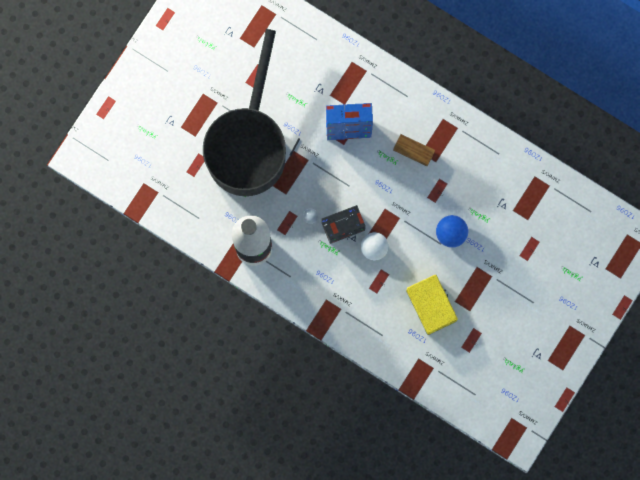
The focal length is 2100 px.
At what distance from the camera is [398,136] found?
4.372 m

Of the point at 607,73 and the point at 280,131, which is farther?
the point at 607,73

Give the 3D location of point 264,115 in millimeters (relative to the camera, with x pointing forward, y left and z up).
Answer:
(4288, 113, 254)

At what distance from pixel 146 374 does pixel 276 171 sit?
85.9 centimetres

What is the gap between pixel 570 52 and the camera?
4.804 m

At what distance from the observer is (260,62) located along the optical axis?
4.282 m

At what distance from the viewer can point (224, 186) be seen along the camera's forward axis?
428.3cm

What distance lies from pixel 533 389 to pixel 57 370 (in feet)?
4.194

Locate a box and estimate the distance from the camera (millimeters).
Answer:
[349,121], 4197 millimeters

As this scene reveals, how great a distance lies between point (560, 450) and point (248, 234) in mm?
1275

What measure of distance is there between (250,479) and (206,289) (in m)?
0.465

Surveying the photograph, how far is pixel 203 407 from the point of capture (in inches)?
196.66

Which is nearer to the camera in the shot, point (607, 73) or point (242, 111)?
point (242, 111)

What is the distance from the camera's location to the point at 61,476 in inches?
195.81

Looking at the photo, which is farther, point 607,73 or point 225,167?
point 607,73

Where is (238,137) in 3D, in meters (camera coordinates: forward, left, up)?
(4.368, 0.169, 0.213)

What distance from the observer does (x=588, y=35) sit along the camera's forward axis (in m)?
4.598

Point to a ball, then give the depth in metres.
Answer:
(452, 231), 4.277 metres

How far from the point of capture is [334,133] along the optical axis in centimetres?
430.1
